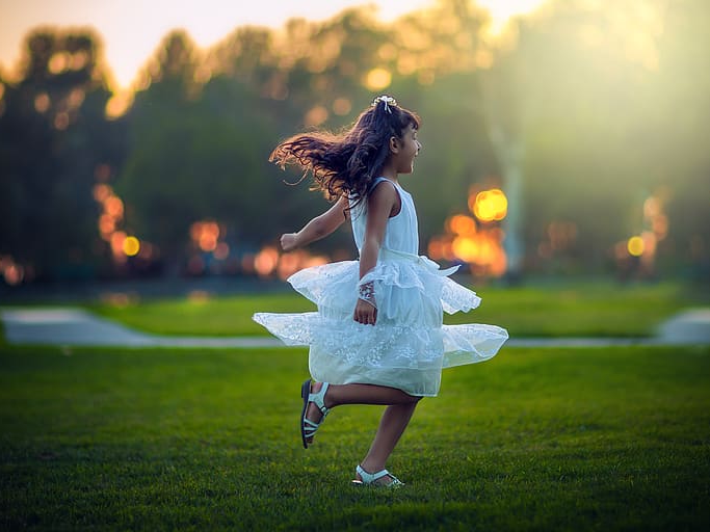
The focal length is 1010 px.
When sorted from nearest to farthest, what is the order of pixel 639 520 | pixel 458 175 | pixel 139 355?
pixel 639 520 → pixel 139 355 → pixel 458 175

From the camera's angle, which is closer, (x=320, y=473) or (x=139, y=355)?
(x=320, y=473)

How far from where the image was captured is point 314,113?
216 ft

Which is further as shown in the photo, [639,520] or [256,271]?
[256,271]

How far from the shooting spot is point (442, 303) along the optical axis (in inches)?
234

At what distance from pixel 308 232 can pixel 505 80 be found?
135ft

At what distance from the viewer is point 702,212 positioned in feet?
170

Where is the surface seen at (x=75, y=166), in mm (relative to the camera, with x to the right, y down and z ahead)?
(-17964, -6381, 65597)

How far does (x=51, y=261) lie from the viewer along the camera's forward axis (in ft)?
191

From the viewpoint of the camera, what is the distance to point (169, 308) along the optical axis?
92.8 ft

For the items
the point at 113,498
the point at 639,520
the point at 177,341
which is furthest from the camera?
the point at 177,341

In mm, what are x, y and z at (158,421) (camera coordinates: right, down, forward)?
(-1720, 1361, 8919)

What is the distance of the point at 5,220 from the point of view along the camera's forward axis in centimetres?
4950

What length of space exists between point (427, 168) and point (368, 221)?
51.2m

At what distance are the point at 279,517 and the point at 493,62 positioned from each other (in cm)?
4199

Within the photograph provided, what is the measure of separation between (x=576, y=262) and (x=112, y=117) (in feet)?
119

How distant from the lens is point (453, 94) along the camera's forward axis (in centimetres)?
4754

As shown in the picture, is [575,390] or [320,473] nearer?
[320,473]

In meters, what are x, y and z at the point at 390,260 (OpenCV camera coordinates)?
(0.20, -0.03, 5.80)

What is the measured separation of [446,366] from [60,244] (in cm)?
5510

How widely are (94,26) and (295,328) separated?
64925 millimetres

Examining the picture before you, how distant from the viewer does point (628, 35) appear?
38.7m

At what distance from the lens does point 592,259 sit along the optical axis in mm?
76707
